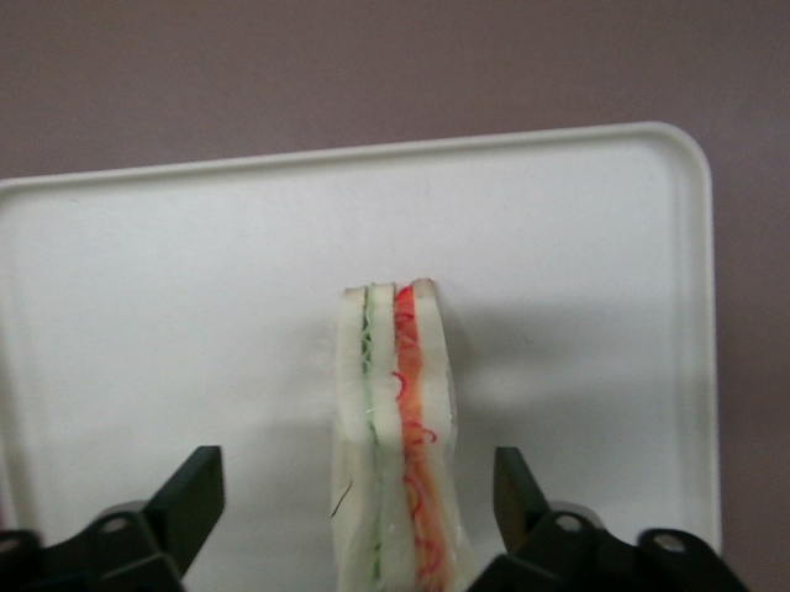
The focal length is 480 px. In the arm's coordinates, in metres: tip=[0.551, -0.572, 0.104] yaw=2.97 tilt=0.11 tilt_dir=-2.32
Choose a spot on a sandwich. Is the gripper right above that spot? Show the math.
Sandwich: at (395, 432)
Where the gripper would land: (363, 445)
Gap right in the picture ≈ 0.011 m
Gap up in the picture ≈ 0.005 m
Picture right, in the arm's axes = (cos(yaw), sin(yaw)) = (cos(2.97), sin(2.97)) = (-0.985, 0.171)
Picture up, in the arm's axes = (-sin(yaw), cos(yaw)) = (-0.171, -0.985)
Move = gap right × picture right + gap up × picture up = 0.011 × (-0.985, 0.171) + 0.005 × (-0.171, -0.985) = (-0.012, -0.003) m
Goal = tip + move = (0.551, -0.572) + (-0.012, -0.003) = (0.539, -0.575) m
Length of the move = √((-0.012)² + (-0.003)²) = 0.012 m
Lined up (within 0.02 m)? 0.012 < 0.02, so yes
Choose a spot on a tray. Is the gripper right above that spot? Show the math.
Tray: at (185, 308)
Where the gripper would land: (363, 445)
Gap right in the picture ≈ -0.092 m
Gap up in the picture ≈ 0.044 m
Picture right, in the arm's axes = (cos(yaw), sin(yaw)) = (cos(2.97), sin(2.97)) = (-0.985, 0.171)
Picture up, in the arm's axes = (-sin(yaw), cos(yaw)) = (-0.171, -0.985)
Move = gap right × picture right + gap up × picture up = -0.092 × (-0.985, 0.171) + 0.044 × (-0.171, -0.985) = (0.083, -0.059) m
Goal = tip + move = (0.551, -0.572) + (0.083, -0.059) = (0.634, -0.631) m
Length of the move = √(0.083² + (-0.059)²) = 0.102 m
Lined up (within 0.02 m)? 0.102 ≥ 0.02, so no
